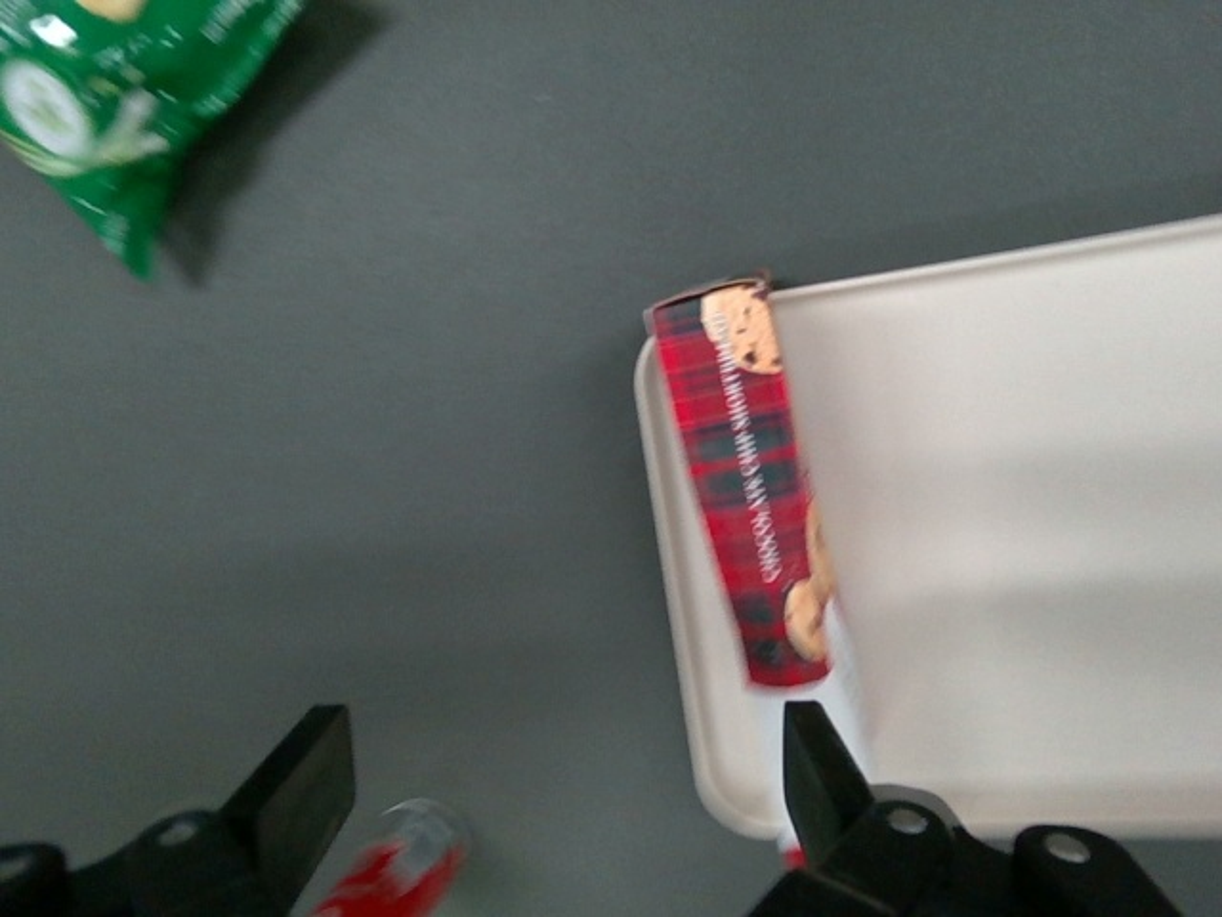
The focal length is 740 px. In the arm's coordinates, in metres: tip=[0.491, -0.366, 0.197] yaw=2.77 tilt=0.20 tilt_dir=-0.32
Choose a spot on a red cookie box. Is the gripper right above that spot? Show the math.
Red cookie box: at (745, 488)
Where the gripper would land: (668, 511)
Gap right in the image ≈ 0.038 m
Gap up in the image ≈ 0.030 m
Image right, in the arm's axes = (cos(yaw), sin(yaw)) = (cos(2.77), sin(2.77)) = (-0.932, 0.363)
Image up, in the arm's axes = (-sin(yaw), cos(yaw)) = (-0.363, -0.932)
Move = gap right × image right + gap up × image up = 0.038 × (-0.932, 0.363) + 0.030 × (-0.363, -0.932) = (-0.046, -0.014) m
Goal = tip + move = (0.491, -0.366) + (-0.046, -0.014) = (0.445, -0.380) m
Distance to move = √((-0.046)² + (-0.014)²) = 0.048 m
Lined up (within 0.02 m)? 0.048 ≥ 0.02, so no
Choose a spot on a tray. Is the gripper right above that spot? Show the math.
Tray: at (1012, 495)
Where the gripper would land: (668, 511)
Gap right in the image ≈ 0.148 m
Gap up in the image ≈ 0.011 m
Image right, in the arm's axes = (cos(yaw), sin(yaw)) = (cos(2.77), sin(2.77)) = (-0.932, 0.363)
Image up, in the arm's axes = (-sin(yaw), cos(yaw)) = (-0.363, -0.932)
Move = gap right × image right + gap up × image up = 0.148 × (-0.932, 0.363) + 0.011 × (-0.363, -0.932) = (-0.142, 0.043) m
Goal = tip + move = (0.491, -0.366) + (-0.142, 0.043) = (0.349, -0.323) m
Distance to move = √((-0.142)² + 0.043²) = 0.148 m
Lined up (within 0.02 m)? 0.148 ≥ 0.02, so no
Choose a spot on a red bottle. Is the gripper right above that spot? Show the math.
Red bottle: at (394, 872)
Where the gripper would land: (668, 511)
Gap right in the image ≈ -0.144 m
Gap up in the image ≈ -0.198 m
Image right, in the arm's axes = (cos(yaw), sin(yaw)) = (cos(2.77), sin(2.77)) = (-0.932, 0.363)
Image up, in the arm's axes = (-sin(yaw), cos(yaw)) = (-0.363, -0.932)
Move = gap right × image right + gap up × image up = -0.144 × (-0.932, 0.363) + (-0.198) × (-0.363, -0.932) = (0.206, 0.132) m
Goal = tip + move = (0.491, -0.366) + (0.206, 0.132) = (0.697, -0.234) m
Distance to move = √(0.206² + 0.132²) = 0.245 m
Lined up (within 0.02 m)? 0.245 ≥ 0.02, so no
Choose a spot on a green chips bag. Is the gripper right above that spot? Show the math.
Green chips bag: at (115, 96)
Where the gripper would land: (668, 511)
Gap right in the image ≈ -0.227 m
Gap up in the image ≈ 0.183 m
Image right, in the arm's axes = (cos(yaw), sin(yaw)) = (cos(2.77), sin(2.77)) = (-0.932, 0.363)
Image up, in the arm's axes = (-sin(yaw), cos(yaw)) = (-0.363, -0.932)
Move = gap right × image right + gap up × image up = -0.227 × (-0.932, 0.363) + 0.183 × (-0.363, -0.932) = (0.145, -0.253) m
Goal = tip + move = (0.491, -0.366) + (0.145, -0.253) = (0.636, -0.619) m
Distance to move = √(0.145² + (-0.253)²) = 0.292 m
Lined up (within 0.02 m)? 0.292 ≥ 0.02, so no
